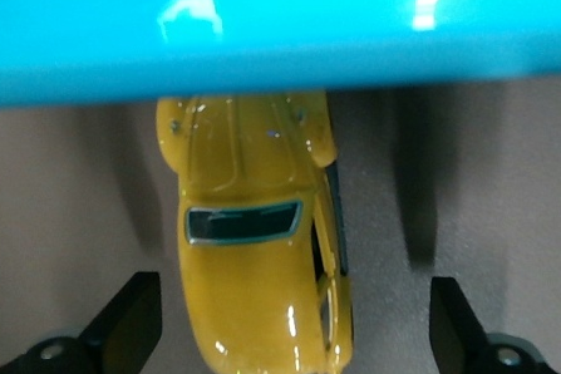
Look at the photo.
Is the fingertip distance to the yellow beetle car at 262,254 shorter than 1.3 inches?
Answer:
no
